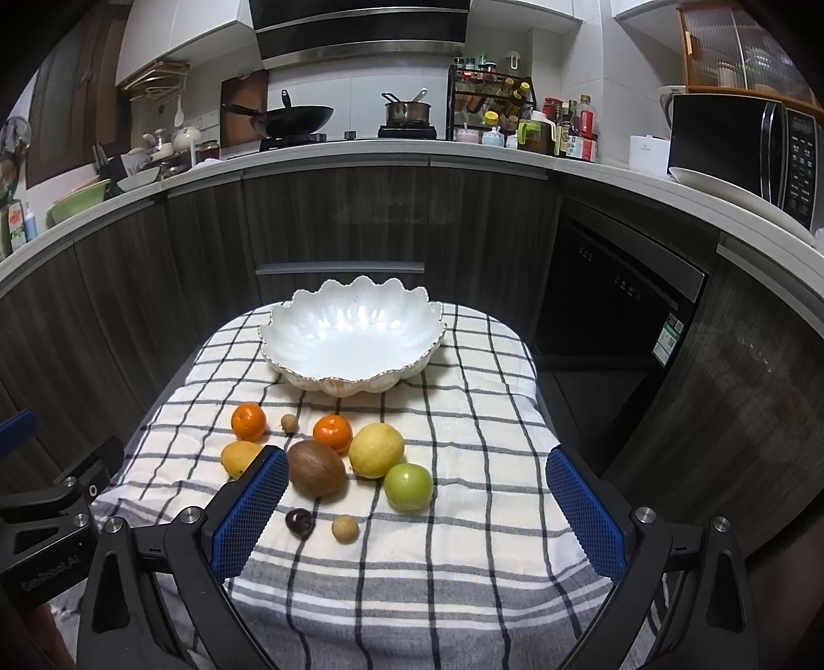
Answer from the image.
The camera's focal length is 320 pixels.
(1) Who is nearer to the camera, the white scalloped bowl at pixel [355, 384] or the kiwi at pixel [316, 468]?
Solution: kiwi
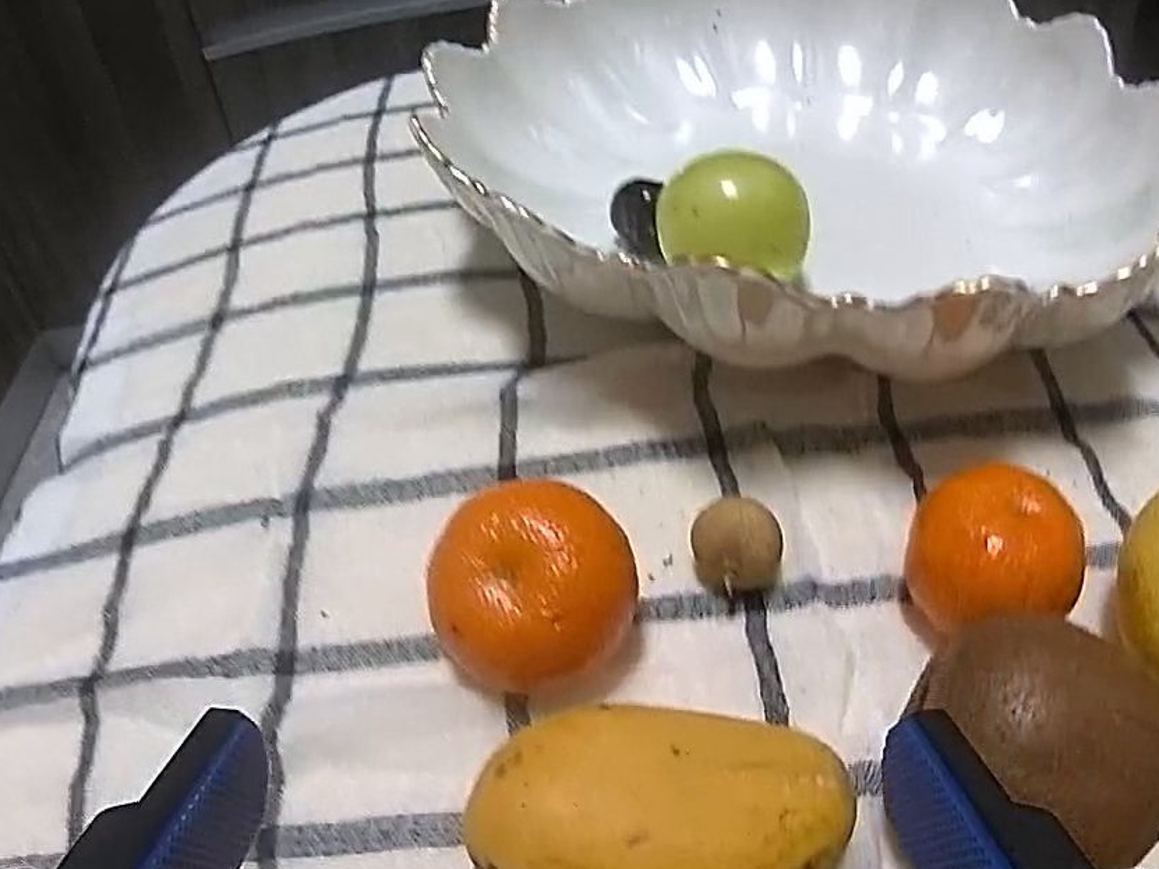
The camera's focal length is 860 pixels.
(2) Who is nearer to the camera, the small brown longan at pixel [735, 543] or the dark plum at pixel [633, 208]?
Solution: small brown longan
